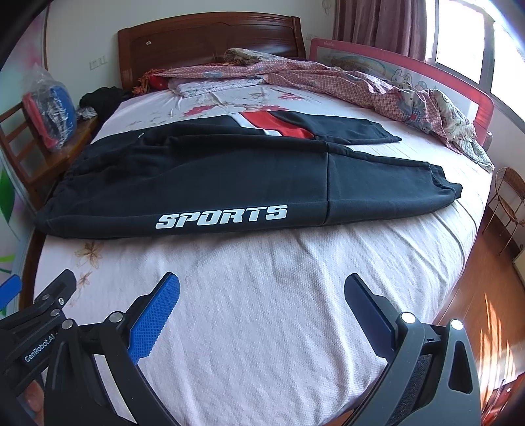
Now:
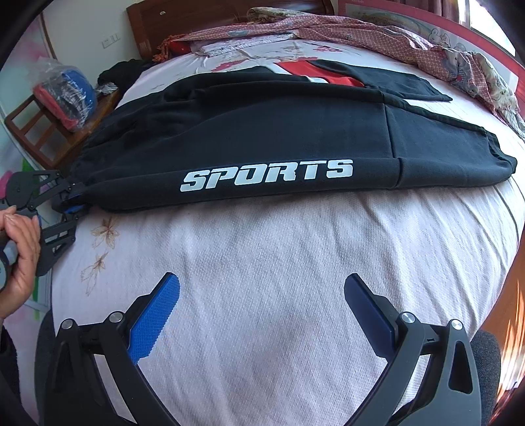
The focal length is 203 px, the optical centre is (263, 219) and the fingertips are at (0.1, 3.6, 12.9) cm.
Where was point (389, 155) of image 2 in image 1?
[323, 198]
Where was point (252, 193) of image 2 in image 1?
[210, 230]
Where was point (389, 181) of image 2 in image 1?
[317, 220]
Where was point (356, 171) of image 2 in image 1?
[289, 214]
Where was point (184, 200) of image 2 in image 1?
[157, 233]
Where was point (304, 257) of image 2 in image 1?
[248, 277]
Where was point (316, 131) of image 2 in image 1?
[265, 180]
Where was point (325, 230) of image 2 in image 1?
[264, 258]
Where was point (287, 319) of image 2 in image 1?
[235, 323]
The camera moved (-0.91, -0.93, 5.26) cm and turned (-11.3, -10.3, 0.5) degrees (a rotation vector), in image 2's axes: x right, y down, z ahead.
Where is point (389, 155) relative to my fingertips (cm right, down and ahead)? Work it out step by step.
In image 1: (323, 198)
Lens distortion: too large to triangulate
Depth by eye: about 17.1 cm
Right of the camera: about 12.8 cm
Down from the camera: about -6.5 cm
From the fingertips = (right, down, depth) - fingertips = (12.8, -6.5, 17.1) - (0.1, 3.6, 12.9) = (12.7, -10.1, 4.2) cm
Would closing now pinch that exact spot? no
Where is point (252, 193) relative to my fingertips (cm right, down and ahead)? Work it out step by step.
In image 1: (210, 230)
Lens distortion: small
With the camera's turn undone = (210, 230) rotated by (11.3, 10.3, -0.5) degrees = (247, 190)
Shift in x = 247 - 252 = -5 px, too small to triangulate
Depth by eye: about 15.4 cm
Right of the camera = (x - centre x) * depth / focal length = (252 - 263) * 15.4 / 203 = -0.8 cm
Down from the camera = (y - centre y) * depth / focal length = (193 - 219) * 15.4 / 203 = -2.0 cm
From the fingertips = (right, down, depth) - fingertips = (-0.8, -2.0, 15.4) - (0.1, 3.6, 12.9) = (-0.9, -5.6, 2.5) cm
Would closing now pinch that exact spot? no
